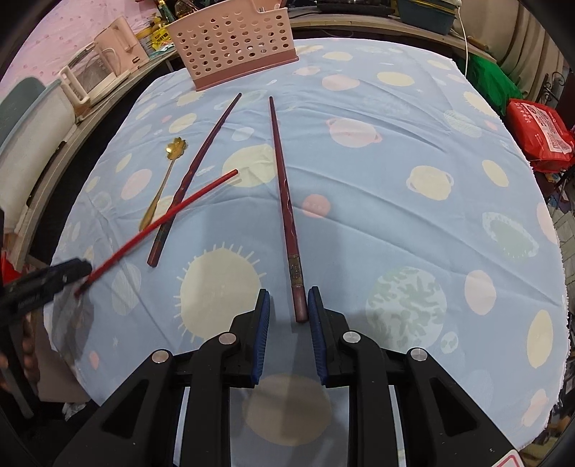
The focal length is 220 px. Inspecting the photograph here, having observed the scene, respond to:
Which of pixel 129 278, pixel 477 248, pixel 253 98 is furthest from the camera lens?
pixel 253 98

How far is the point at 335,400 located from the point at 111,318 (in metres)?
0.19

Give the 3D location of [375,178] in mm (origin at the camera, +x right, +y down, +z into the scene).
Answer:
(64, -47, 152)

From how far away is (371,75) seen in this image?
22.5 centimetres

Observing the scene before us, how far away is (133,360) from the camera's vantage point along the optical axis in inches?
4.94

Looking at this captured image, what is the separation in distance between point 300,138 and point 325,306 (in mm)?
143

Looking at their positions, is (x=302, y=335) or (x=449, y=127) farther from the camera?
(x=449, y=127)

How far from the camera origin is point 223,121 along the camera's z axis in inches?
8.82

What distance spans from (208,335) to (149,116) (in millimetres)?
399

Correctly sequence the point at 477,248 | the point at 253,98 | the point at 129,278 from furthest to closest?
the point at 253,98 > the point at 129,278 > the point at 477,248

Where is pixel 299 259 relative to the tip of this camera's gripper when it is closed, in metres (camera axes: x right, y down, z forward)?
(0.005, -0.025, 0.008)

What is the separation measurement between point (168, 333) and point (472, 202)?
24.9cm

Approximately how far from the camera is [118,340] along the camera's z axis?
134 mm

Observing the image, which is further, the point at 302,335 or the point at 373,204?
the point at 373,204

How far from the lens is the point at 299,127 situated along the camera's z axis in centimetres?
19.2

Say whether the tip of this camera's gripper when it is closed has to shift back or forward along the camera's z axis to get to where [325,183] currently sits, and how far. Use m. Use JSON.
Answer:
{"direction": "forward", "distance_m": 0.029}

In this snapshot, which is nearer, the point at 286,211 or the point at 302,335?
the point at 302,335

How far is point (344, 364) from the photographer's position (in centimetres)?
6.8

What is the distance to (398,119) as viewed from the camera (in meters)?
0.18

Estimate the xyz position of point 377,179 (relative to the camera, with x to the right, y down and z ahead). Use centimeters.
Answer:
(6.6, -4.6, 15.2)

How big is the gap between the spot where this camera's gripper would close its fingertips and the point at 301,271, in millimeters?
20

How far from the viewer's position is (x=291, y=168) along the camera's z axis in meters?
0.17

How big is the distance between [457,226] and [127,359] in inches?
10.76

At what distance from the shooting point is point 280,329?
122 millimetres

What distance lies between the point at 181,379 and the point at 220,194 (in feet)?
0.47

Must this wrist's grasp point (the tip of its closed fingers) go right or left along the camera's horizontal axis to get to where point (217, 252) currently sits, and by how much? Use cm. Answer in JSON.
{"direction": "left", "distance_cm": 5.2}

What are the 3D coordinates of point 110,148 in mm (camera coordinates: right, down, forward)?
(-348, -181, 299)
